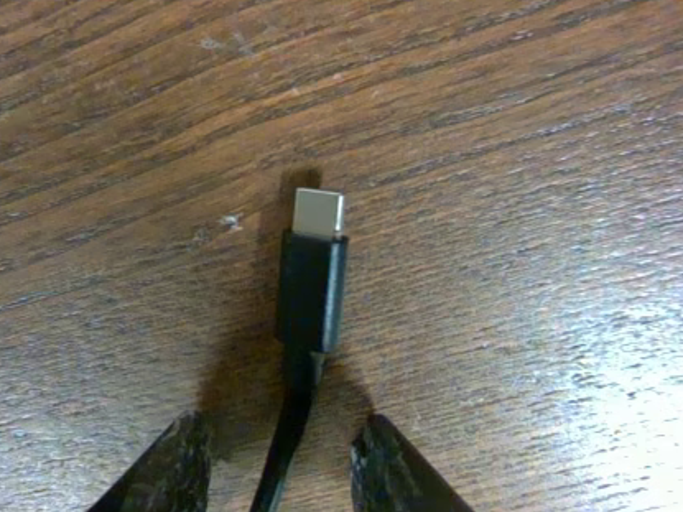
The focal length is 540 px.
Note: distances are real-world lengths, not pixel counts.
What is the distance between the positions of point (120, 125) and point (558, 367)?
3.37 inches

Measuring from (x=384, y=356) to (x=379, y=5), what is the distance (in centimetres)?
5.8

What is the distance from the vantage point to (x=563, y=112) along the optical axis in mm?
87

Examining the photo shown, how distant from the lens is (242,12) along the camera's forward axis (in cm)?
8.0

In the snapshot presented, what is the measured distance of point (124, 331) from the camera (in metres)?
0.093

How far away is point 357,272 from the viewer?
9.2cm

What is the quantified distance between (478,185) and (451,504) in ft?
0.158

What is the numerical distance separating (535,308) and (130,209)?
71 millimetres

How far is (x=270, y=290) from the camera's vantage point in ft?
0.302

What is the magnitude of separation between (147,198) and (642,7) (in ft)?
0.269

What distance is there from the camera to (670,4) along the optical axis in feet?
0.273

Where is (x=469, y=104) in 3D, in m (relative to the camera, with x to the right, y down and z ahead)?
(0.020, -0.024, 0.086)

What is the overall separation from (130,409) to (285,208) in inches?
1.89

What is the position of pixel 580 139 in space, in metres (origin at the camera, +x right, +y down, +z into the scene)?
(0.037, -0.018, 0.088)

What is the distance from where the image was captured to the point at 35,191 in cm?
8.6

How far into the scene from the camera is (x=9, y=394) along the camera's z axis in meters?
0.095

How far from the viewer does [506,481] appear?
10.4 cm

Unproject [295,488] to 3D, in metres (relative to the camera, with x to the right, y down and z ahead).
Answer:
(-0.009, 0.044, 0.102)

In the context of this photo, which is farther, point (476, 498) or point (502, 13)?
point (476, 498)
